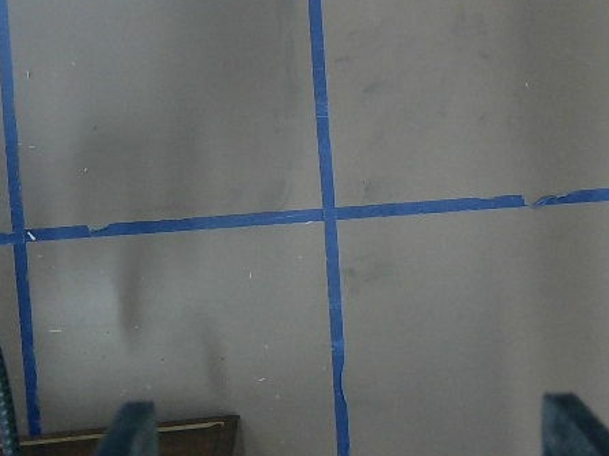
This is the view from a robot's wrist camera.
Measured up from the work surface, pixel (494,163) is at 0.0 cm.
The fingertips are 33.8 cm off the work surface.
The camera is 49.6 cm above the work surface.
